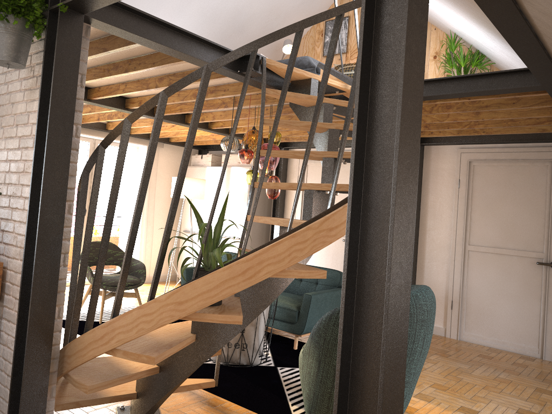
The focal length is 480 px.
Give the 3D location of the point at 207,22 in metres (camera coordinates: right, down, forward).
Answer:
(-0.93, -2.22, 6.46)

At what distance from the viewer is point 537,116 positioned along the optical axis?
4212 mm

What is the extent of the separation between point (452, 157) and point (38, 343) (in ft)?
16.5

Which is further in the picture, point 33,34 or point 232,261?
point 33,34

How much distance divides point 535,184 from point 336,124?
320 cm

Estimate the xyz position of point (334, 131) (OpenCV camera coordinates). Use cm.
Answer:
(41, -38, 334)

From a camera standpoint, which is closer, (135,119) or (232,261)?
(232,261)

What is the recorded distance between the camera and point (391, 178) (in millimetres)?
1275

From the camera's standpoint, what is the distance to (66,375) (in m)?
2.58

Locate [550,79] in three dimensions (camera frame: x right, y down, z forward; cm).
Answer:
(175, -68, 304)

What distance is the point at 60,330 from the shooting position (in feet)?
8.59

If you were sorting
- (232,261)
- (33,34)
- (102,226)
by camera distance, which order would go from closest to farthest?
1. (232,261)
2. (33,34)
3. (102,226)

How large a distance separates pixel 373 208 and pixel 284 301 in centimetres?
381

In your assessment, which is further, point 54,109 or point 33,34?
point 33,34

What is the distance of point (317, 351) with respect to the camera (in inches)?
120

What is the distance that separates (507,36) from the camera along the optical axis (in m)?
2.41

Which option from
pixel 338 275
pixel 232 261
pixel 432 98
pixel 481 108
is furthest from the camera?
pixel 338 275

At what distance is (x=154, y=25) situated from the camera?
2.97 meters

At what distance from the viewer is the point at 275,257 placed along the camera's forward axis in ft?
7.35

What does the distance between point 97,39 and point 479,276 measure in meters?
4.78

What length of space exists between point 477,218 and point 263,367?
317 cm

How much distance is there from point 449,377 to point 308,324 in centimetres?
136

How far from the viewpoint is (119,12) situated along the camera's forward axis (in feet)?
9.12
